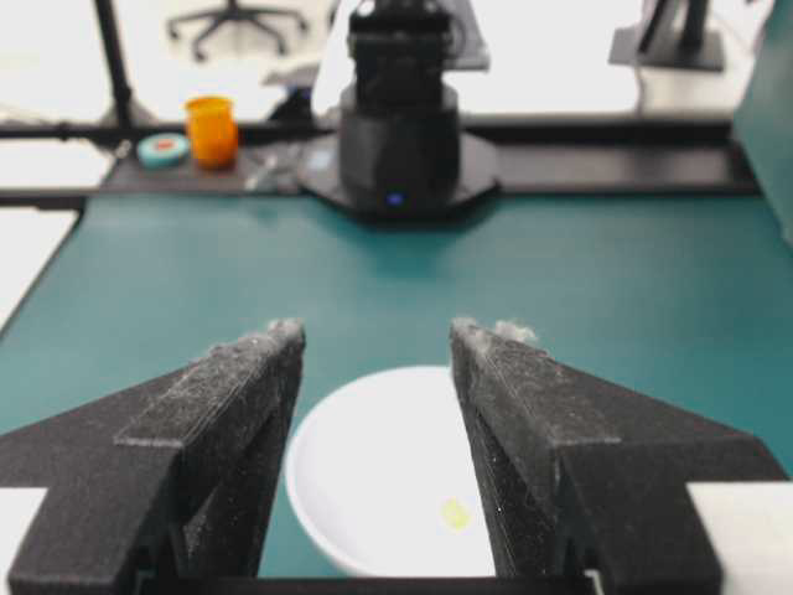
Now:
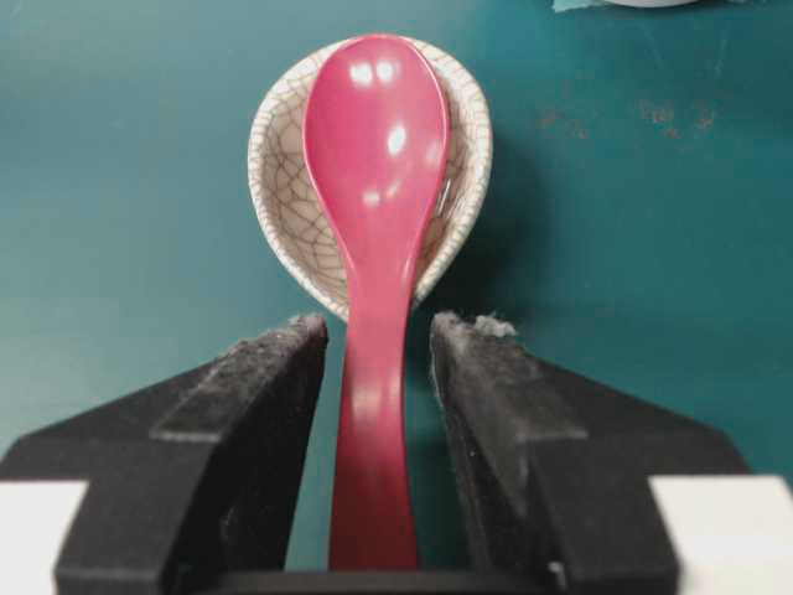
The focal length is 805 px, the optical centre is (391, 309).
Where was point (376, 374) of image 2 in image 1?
out of view
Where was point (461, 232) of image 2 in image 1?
out of view
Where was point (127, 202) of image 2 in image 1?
out of view
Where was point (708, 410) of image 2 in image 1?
out of view
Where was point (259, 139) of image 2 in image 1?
out of view
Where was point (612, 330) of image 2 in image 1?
out of view
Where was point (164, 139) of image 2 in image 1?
out of view
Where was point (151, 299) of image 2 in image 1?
out of view
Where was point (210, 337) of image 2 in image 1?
out of view
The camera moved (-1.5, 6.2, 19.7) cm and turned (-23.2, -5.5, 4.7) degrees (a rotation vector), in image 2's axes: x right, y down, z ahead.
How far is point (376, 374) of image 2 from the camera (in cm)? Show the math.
Same point in image 1: out of view, so can't triangulate
Depth ≈ 17.0 cm
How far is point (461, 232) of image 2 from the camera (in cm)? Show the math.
Same point in image 1: out of view, so can't triangulate
Depth ≈ 18.6 cm
